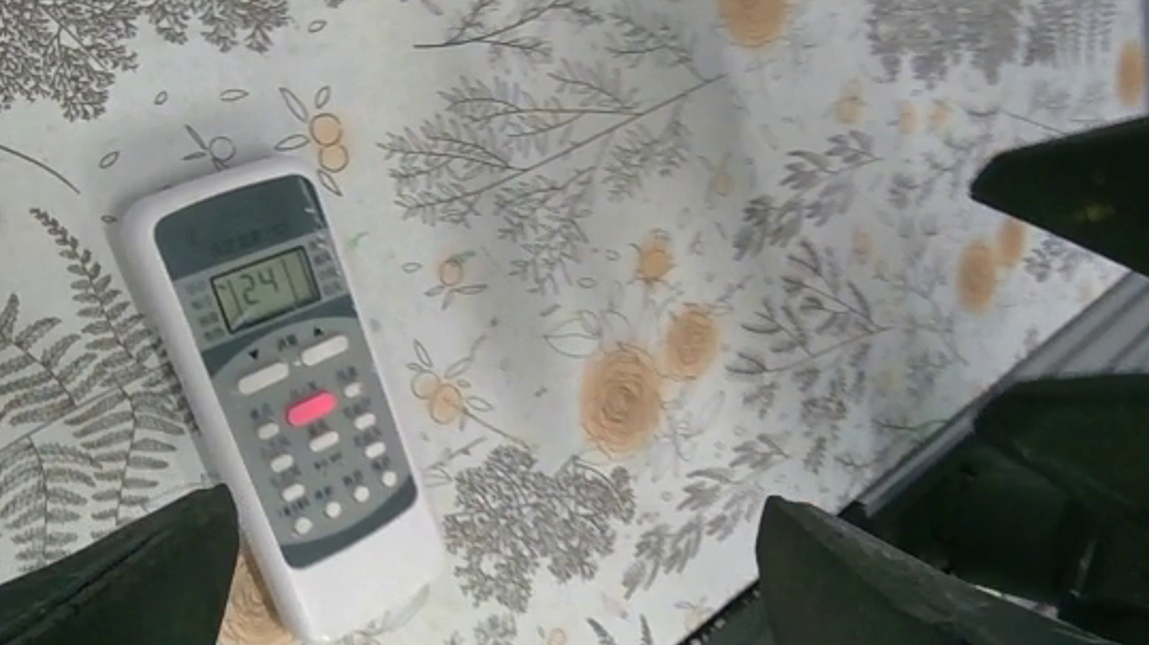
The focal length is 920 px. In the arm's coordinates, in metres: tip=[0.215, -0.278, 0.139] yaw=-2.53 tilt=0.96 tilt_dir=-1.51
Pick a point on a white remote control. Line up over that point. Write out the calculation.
White remote control: pixel (223, 242)
Going straight down, the gripper lands at: (242, 440)
Gap right in the image ~ -0.004 m
Gap up in the image ~ 0.050 m
Image right, in the arm's axes = (cos(yaw), sin(yaw)) = (cos(-2.53), sin(-2.53)) = (-0.819, -0.574)
Image up, in the arm's axes = (-sin(yaw), cos(yaw)) = (0.574, -0.819)
Move = gap right * image right + gap up * image up = -0.004 * (-0.819, -0.574) + 0.050 * (0.574, -0.819) = (0.032, -0.039) m
New position = tip + move = (0.215, -0.278) + (0.032, -0.039) = (0.247, -0.317) m
Length of the move = sqrt(0.032**2 + (-0.039)**2) = 0.050 m
Lined up to begin with (within 0.02 m)? 0.050 >= 0.02, so no
